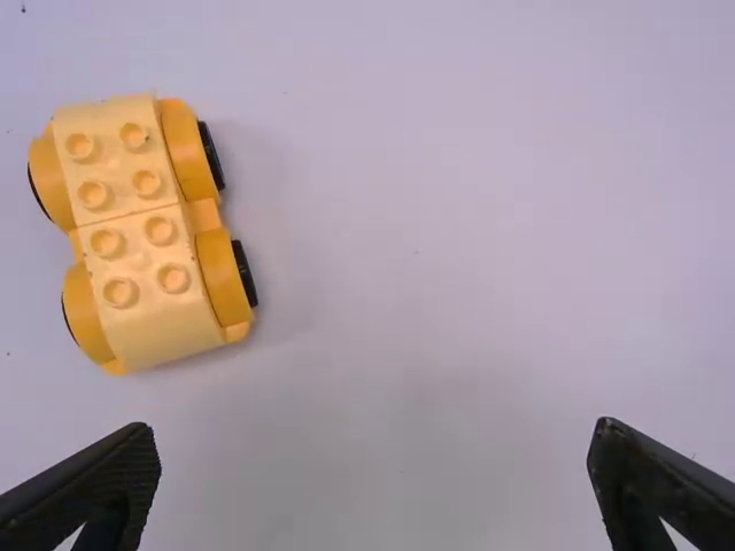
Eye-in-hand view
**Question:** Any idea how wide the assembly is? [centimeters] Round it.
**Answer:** 5

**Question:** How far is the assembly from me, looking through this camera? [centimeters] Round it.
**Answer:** 14

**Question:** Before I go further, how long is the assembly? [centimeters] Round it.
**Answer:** 9

